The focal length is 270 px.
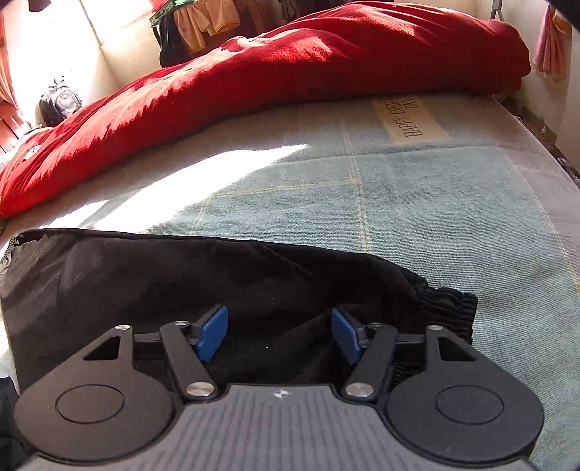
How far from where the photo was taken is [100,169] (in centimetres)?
45.8

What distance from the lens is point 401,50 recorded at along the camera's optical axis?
0.950 feet

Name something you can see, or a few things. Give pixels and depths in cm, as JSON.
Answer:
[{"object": "bed", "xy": [416, 202], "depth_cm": 21.4}]

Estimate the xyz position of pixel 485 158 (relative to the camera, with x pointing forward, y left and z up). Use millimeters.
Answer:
(226, -227, 102)

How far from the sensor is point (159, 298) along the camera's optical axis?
20.3cm

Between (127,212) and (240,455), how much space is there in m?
0.362

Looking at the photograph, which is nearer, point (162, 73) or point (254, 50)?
point (254, 50)

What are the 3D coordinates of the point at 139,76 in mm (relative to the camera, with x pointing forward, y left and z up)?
(1745, 1236, 1502)

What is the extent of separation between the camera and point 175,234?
260 millimetres

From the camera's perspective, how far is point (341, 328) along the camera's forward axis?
0.113 m

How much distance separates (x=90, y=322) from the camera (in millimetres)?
211

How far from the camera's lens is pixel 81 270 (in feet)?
0.898

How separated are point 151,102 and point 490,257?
52.2cm

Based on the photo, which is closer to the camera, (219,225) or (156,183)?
(219,225)

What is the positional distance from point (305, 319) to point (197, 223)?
0.505 ft

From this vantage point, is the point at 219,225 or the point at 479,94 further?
the point at 479,94

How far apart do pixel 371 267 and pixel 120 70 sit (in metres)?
2.688

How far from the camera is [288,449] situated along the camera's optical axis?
4.0 cm
